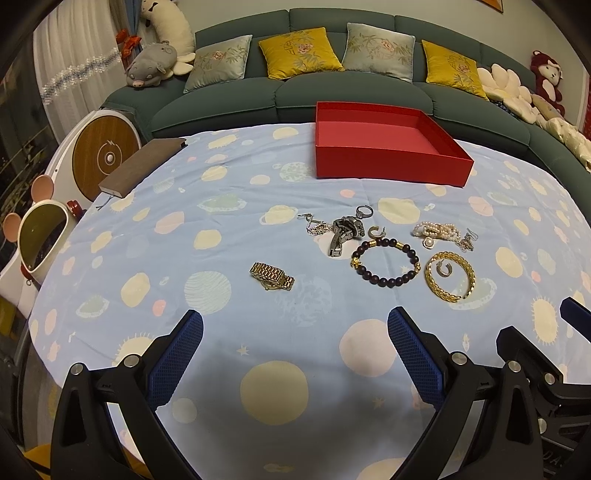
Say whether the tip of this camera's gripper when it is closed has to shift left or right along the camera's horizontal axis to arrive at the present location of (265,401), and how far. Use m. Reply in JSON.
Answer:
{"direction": "left", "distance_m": 0.023}

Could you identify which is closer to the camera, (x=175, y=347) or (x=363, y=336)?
(x=175, y=347)

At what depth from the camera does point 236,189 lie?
0.31 meters

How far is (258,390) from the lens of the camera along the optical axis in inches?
5.78

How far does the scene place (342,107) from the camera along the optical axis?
41.6 centimetres

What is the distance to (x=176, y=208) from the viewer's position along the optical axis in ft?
0.97

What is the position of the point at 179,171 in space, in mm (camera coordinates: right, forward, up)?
(-219, 370, 143)

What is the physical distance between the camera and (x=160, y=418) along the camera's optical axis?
12.6cm

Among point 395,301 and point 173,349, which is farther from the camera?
point 395,301

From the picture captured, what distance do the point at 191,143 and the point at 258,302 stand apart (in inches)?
17.50

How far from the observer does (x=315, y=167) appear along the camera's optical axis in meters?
0.33

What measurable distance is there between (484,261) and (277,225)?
246 mm

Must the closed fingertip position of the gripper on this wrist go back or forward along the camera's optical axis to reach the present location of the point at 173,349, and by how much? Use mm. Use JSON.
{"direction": "back", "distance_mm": 54}

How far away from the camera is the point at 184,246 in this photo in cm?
24.5

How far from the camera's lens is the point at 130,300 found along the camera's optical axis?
0.20 metres

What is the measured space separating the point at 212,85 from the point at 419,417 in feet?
4.92

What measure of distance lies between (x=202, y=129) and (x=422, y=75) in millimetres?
1291

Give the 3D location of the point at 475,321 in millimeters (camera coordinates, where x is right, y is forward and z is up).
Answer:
(166, 157, -69)

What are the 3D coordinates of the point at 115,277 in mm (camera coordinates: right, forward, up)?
(-234, 224, -37)

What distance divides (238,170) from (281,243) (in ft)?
0.59

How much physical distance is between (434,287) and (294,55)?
4.336 feet

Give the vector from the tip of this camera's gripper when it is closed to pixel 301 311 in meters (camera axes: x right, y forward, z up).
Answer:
(0.004, 0.057, -0.018)

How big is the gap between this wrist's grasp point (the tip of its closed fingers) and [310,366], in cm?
6.2

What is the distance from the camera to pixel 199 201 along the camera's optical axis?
0.982 ft

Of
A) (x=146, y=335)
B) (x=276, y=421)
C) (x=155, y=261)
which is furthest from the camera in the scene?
(x=155, y=261)

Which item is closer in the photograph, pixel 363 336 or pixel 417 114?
pixel 363 336

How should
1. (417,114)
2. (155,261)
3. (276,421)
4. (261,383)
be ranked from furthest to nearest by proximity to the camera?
(417,114) → (155,261) → (261,383) → (276,421)
